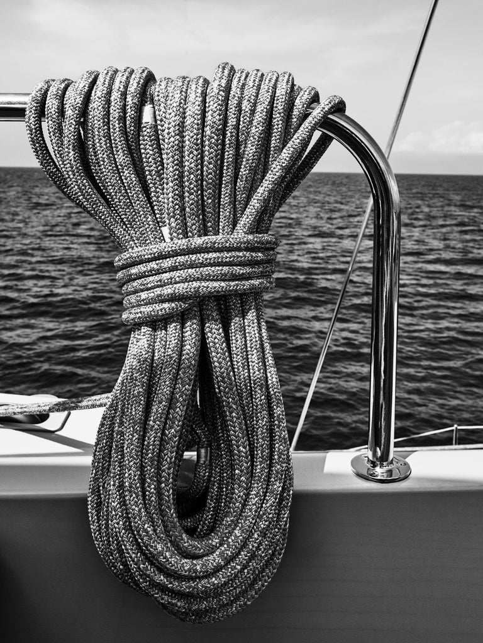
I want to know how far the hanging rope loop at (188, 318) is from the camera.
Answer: 0.980 m
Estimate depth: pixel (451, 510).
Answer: 1.068 m
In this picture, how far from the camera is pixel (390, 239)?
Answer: 1.009 m
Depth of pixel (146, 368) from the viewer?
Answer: 0.972 m
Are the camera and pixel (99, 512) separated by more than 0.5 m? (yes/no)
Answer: yes
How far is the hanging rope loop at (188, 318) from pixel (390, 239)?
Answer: 0.227 m
